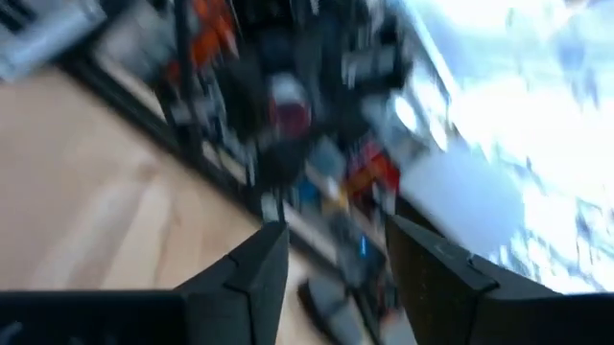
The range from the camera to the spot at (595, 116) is 277 centimetres.
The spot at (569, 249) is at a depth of 297 centimetres.
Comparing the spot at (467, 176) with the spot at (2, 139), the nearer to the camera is the spot at (2, 139).
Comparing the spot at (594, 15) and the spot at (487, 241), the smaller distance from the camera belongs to the spot at (487, 241).
